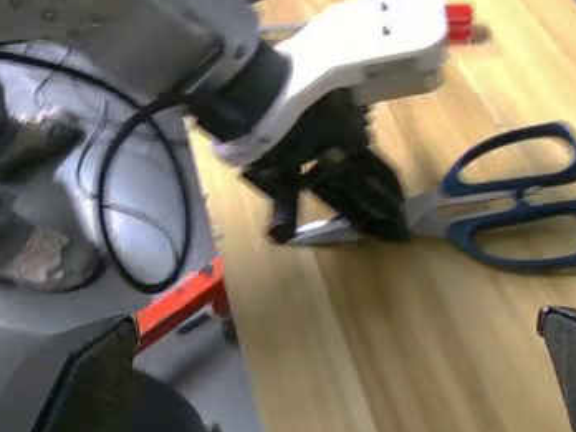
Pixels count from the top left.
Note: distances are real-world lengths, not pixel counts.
Operator: Give me the direct distance from the point at x=485, y=98 to the point at x=552, y=247.
Robot: 121 mm
Operator: How much farther from the camera is the point at x=12, y=232 than the point at x=485, y=98?
Robot: 638 mm
Operator: Let me know how far beyond the point at x=101, y=353 the point at x=394, y=398 sits along the viewing direction.
Robot: 239 mm
Operator: Now find how far the point at x=101, y=353 is from the point at x=394, y=398.
Robot: 263 mm
Operator: For the log: distance between the point at x=512, y=313 and the point at x=12, y=232?
Robot: 933 mm
Operator: Which is the closer of the two, the point at x=442, y=134 or the point at x=552, y=247?
Robot: the point at x=552, y=247
